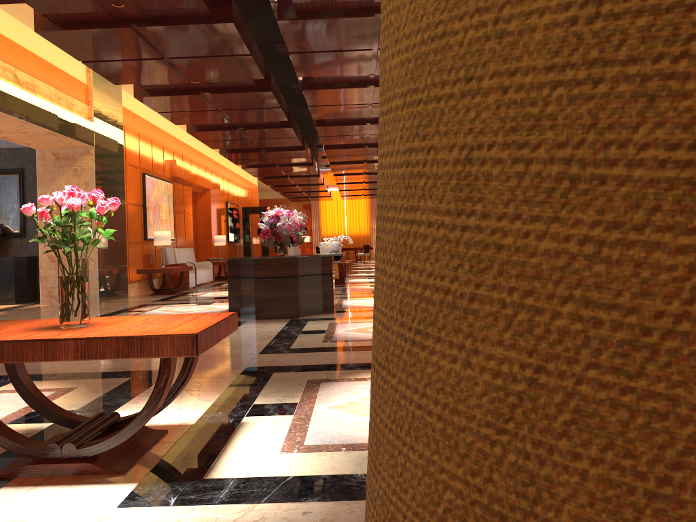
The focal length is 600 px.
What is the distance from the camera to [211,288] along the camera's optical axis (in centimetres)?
1351

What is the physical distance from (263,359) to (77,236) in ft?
7.61

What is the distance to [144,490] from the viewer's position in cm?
211

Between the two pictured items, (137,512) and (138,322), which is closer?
(137,512)

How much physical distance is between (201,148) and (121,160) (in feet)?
21.9

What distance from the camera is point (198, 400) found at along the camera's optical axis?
336cm

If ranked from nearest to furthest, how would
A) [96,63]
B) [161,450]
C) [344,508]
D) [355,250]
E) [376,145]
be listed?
[344,508], [161,450], [96,63], [376,145], [355,250]

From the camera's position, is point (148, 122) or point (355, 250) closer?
point (148, 122)

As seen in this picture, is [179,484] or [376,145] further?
[376,145]

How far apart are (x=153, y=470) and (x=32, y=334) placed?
0.70 meters

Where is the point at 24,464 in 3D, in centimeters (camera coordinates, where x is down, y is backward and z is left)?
(88, -232, 125)

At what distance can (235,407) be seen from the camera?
318 centimetres

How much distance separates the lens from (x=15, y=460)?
2.45 m

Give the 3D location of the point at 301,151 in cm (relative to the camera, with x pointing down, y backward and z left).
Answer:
(-217, -1524, 118)

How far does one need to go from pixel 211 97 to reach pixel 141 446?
7.81m

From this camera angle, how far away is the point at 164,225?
1420 cm

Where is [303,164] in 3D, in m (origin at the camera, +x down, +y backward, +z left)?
(-2.18, -18.04, 1.33)

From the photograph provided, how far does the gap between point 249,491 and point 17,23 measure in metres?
8.61

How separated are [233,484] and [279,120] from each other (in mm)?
9915

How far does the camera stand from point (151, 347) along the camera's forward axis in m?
2.17

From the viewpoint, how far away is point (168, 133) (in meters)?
15.0

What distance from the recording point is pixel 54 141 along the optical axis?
9876 mm

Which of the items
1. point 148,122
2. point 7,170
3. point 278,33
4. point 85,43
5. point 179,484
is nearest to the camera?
point 179,484
